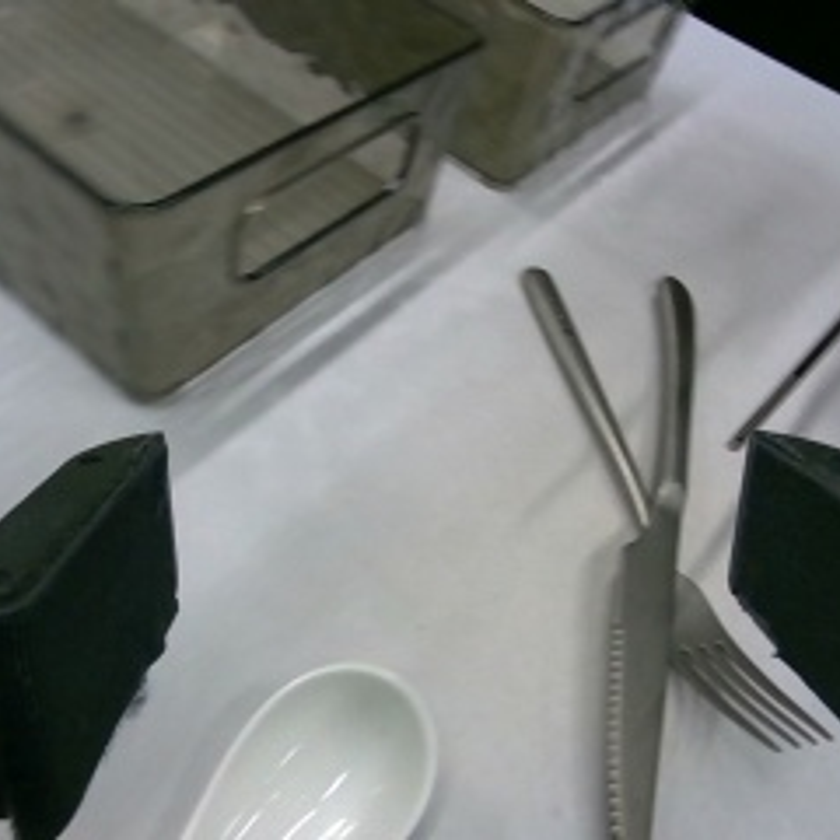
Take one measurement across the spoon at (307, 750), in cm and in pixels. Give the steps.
Real size ~ 4.9 cm
Opposite edges: (229, 750), (435, 750)
Size in the image = 435 - 229 = 206 px
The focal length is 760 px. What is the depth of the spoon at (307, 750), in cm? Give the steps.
Distance from the camera = focal length * real size / size in the image = 760 * 4.9 / 206 = 18.1 cm
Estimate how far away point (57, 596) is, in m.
0.067
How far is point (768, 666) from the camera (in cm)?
22.2
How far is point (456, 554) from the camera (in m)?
0.225
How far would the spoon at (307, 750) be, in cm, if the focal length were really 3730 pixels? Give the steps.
Distance from the camera = focal length * real size / size in the image = 3730 * 4.9 / 206 = 88.7 cm
